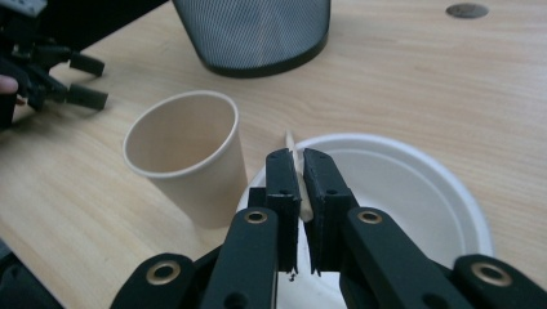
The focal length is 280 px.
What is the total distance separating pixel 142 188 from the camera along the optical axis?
258 mm

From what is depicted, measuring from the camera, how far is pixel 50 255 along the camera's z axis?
22.6cm

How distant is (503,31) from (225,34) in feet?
1.086

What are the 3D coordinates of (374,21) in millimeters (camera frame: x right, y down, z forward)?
(147, -192, 401)

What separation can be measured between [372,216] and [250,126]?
9.02 inches

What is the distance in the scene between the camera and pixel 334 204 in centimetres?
7.6

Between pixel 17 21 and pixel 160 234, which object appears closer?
pixel 160 234

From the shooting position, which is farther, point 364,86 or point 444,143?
point 364,86

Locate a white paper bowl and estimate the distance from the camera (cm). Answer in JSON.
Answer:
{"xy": [413, 193], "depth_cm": 18.1}

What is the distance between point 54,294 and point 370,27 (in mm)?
450

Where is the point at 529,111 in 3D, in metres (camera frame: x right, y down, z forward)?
(0.227, -0.038, 0.247)

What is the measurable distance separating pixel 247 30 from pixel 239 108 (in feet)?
0.281

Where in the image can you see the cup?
[187,165]

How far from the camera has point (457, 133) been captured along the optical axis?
0.797 ft

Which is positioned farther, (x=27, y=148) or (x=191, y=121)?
(x=27, y=148)

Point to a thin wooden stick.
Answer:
[296,169]

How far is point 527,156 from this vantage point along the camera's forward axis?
217 mm

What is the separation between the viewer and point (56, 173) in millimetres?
291

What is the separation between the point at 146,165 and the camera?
18.2 cm

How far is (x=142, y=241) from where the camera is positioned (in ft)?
0.726
